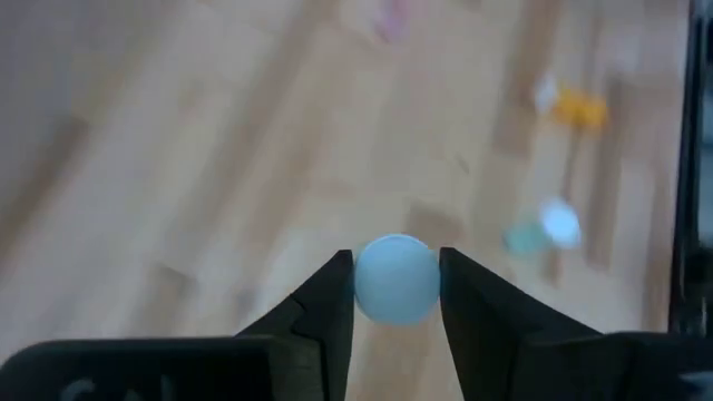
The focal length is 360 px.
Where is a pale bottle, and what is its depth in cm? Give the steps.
Pixel: (394, 277)
Endpoints: (397, 234), (397, 324)
Apparent size = 324 - 234 = 90 px
Physical size ~ 2.5 cm
Distance from the camera = focal length * physical size / apparent size = 360 * 2.5 / 90 = 10.0 cm
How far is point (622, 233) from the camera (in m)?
0.30
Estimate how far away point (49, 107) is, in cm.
28.7
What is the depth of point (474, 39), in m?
0.35
